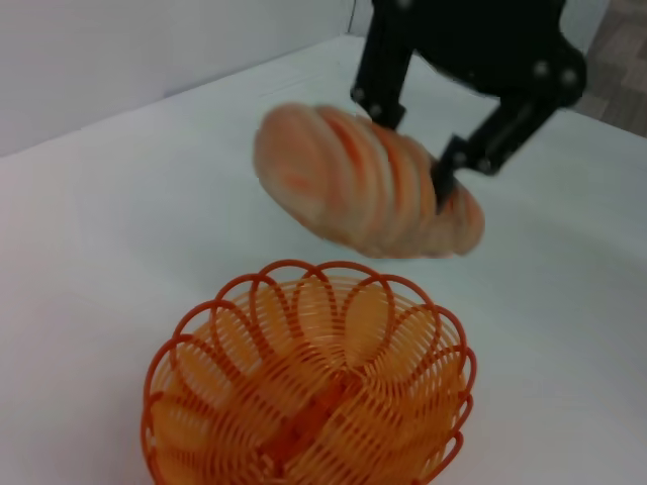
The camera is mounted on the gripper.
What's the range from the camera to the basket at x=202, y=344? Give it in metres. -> 0.279m.
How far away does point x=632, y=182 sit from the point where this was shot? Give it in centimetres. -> 61.7cm.
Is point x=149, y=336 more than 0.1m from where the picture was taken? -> Yep.
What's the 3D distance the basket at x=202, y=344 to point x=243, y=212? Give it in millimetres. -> 187mm.
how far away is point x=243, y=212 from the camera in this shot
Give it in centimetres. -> 45.2cm.
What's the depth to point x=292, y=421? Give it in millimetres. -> 284mm.
